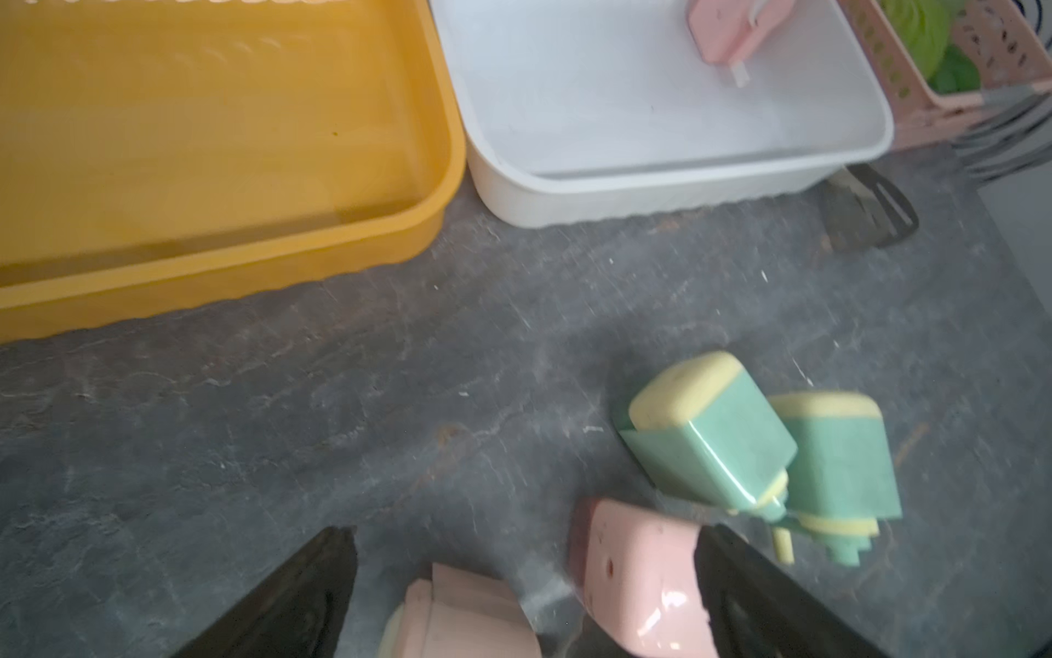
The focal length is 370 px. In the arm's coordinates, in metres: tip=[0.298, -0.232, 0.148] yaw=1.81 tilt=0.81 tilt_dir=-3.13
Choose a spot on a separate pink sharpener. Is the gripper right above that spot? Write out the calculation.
Separate pink sharpener: pixel (630, 544)
Where the gripper would land: (469, 492)
Offset right in the picture ≈ 0.066 m
Offset up in the picture ≈ -0.016 m
Picture right, in the arm's axes = (cos(yaw), sin(yaw)) = (cos(1.81), sin(1.81)) = (-0.237, 0.972)
Picture up, in the arm's axes = (-sin(yaw), cos(yaw)) = (-0.972, -0.237)
Move = offset right × picture right + offset up × picture up = 0.066 × (-0.237, 0.972) + (-0.016) × (-0.972, -0.237) = (0.000, 0.068) m
New position = tip + move = (0.298, -0.232) + (0.000, 0.068) = (0.298, -0.164) m
Distance to move = √(0.000² + 0.068²) = 0.068 m
Lined up (within 0.02 m)? 0.068 ≥ 0.02, so no
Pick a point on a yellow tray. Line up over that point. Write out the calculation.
Yellow tray: pixel (232, 147)
Where the gripper would land: (469, 492)
Offset right in the picture ≈ -0.167 m
Offset up in the picture ≈ 0.205 m
Picture right, in the arm's axes = (cos(yaw), sin(yaw)) = (cos(1.81), sin(1.81)) = (-0.237, 0.972)
Picture up, in the arm's axes = (-sin(yaw), cos(yaw)) = (-0.972, -0.237)
Move = offset right × picture right + offset up × picture up = -0.167 × (-0.237, 0.972) + 0.205 × (-0.972, -0.237) = (-0.160, -0.211) m
New position = tip + move = (0.298, -0.232) + (-0.160, -0.211) = (0.138, -0.443) m
Distance to move = √((-0.160)² + (-0.211)²) = 0.265 m
Lined up already (within 0.02 m)? 0.265 ≥ 0.02, so no
